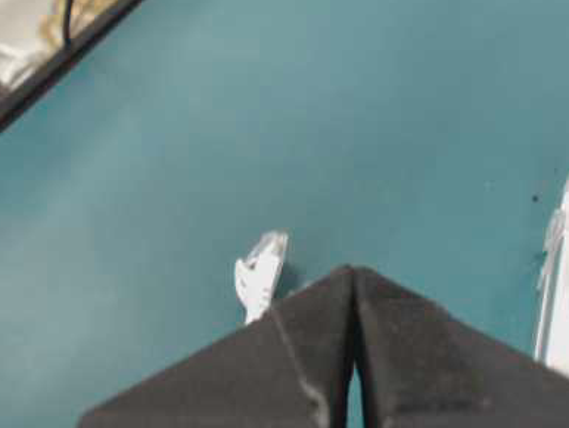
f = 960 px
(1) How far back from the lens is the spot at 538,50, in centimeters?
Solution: 39.4 cm
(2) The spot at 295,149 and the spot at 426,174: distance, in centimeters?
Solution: 4.7 cm
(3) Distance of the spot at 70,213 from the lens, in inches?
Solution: 12.4 in
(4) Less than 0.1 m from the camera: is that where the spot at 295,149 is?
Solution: no
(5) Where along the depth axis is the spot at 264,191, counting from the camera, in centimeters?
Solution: 32.8 cm
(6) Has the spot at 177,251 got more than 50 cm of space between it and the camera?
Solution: no
